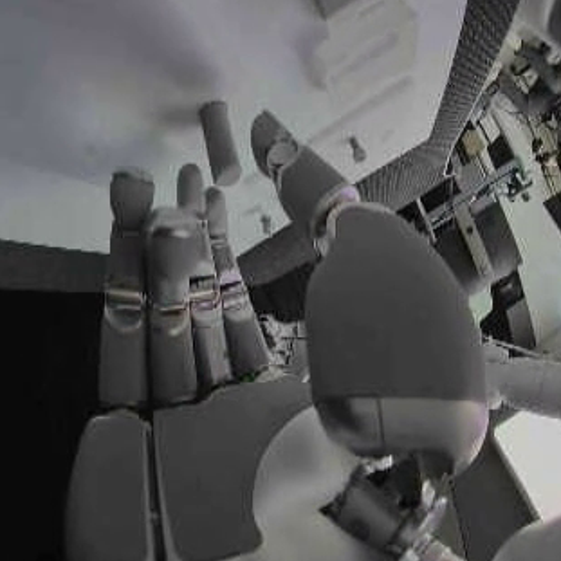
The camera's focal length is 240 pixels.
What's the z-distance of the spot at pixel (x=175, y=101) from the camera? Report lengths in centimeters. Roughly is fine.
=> 11 centimeters.
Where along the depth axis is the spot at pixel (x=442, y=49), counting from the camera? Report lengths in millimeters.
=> 136 millimeters.
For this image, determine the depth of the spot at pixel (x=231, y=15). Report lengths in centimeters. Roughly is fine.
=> 8 centimeters.
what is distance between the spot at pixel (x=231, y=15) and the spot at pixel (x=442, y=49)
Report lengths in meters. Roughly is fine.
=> 0.18 meters.
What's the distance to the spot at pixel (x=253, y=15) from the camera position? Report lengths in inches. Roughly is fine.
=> 3 inches.
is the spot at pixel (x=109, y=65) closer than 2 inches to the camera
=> No.
